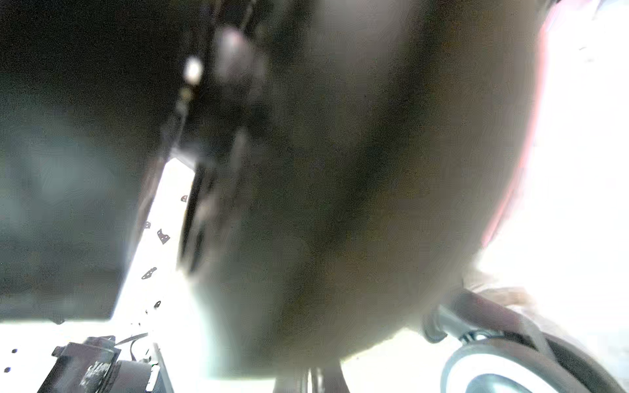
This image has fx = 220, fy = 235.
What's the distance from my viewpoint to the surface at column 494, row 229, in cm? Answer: Depth: 16 cm.
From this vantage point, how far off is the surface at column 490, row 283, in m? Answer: Somewhere near 0.15 m.
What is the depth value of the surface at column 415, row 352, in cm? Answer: The depth is 16 cm.
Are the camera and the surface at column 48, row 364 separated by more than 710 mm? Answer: no
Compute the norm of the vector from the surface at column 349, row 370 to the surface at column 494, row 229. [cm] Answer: Approximately 15 cm.
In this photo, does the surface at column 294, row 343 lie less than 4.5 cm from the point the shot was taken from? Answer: no
